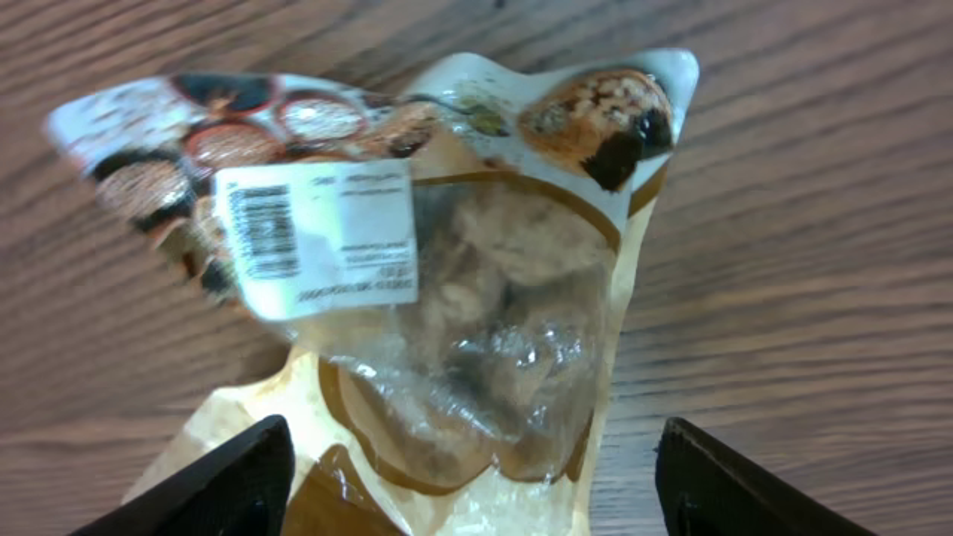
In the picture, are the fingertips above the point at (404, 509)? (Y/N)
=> Y
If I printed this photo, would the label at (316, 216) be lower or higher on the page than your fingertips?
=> higher
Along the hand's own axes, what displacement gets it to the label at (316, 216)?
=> left: 4.0 cm, up: 3.1 cm, forward: 4.6 cm
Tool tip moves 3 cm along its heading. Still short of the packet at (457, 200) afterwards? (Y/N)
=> Y
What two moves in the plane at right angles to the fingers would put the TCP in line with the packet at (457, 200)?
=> left: 0.4 cm, up: 3.2 cm
